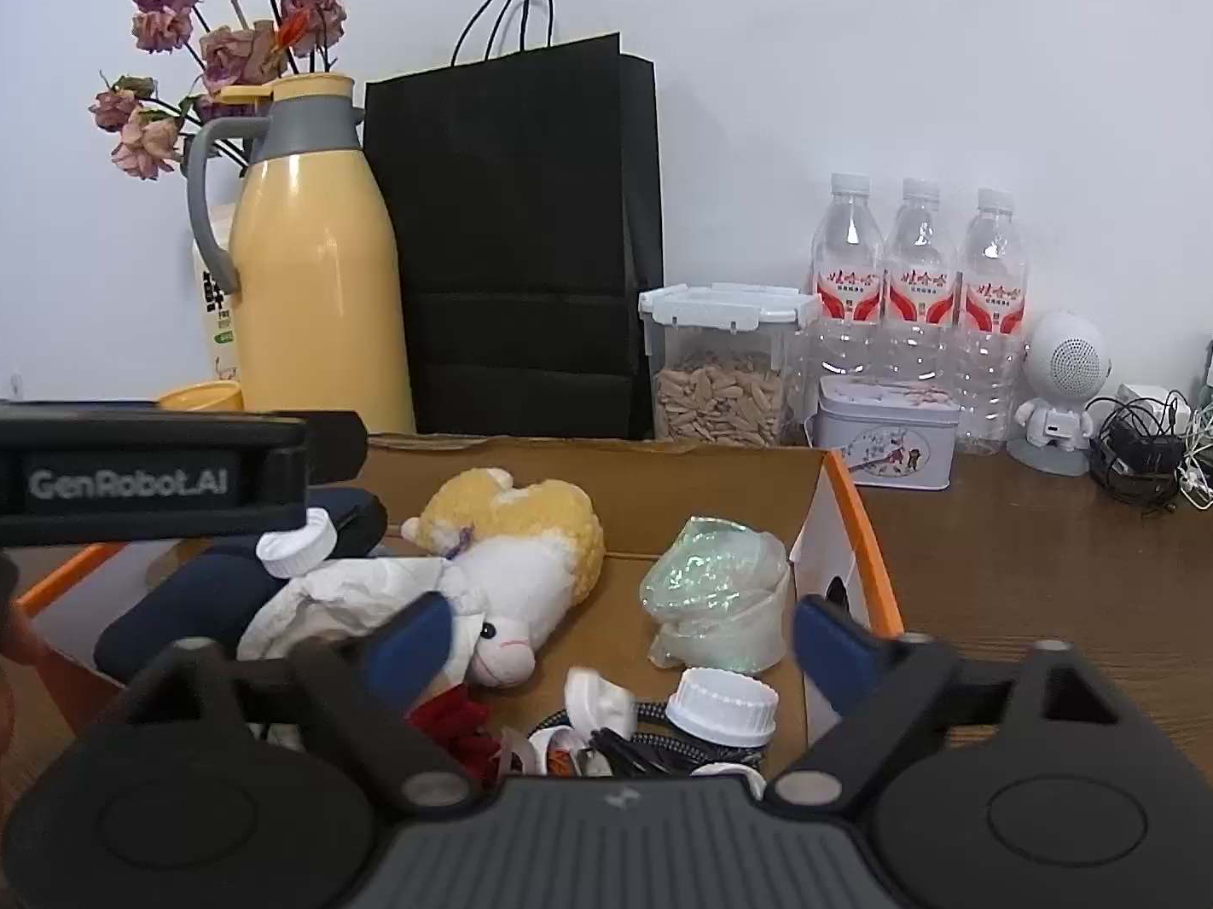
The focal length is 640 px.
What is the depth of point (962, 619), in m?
0.285
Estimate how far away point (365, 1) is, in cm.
52.5
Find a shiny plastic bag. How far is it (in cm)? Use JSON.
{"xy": [716, 593], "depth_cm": 23.5}
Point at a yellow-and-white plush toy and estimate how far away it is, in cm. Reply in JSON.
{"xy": [531, 547], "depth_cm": 26.7}
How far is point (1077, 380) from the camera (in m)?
0.425
